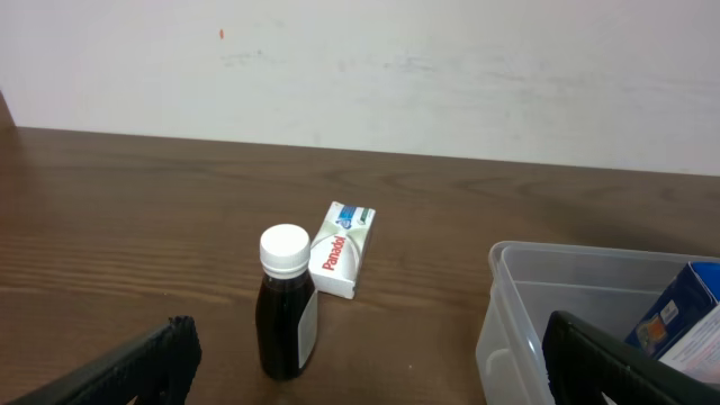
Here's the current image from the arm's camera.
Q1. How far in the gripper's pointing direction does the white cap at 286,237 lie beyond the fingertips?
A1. 118 mm from the fingertips.

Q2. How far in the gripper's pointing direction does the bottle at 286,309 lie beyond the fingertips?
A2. 102 mm from the fingertips.

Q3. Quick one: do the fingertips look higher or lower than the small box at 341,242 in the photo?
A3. In the photo, the fingertips appear lower than the small box at 341,242.

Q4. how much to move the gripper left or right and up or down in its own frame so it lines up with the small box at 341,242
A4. You'd move 21 mm left and 118 mm down.

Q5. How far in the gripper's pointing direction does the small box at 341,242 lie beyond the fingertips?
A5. 231 mm from the fingertips.

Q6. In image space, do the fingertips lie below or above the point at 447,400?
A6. The fingertips appear above the point at 447,400 in the frame.

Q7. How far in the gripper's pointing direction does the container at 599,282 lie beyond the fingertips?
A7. 139 mm from the fingertips.

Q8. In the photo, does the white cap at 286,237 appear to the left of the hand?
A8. yes

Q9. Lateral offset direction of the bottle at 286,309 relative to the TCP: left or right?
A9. Left, I think.

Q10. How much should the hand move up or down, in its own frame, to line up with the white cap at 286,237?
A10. You'd move 44 mm down.

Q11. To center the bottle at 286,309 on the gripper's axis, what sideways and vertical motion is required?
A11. You'd move 46 mm left and 85 mm down.

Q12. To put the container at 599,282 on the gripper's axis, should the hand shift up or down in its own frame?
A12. It's down in the gripper's frame.

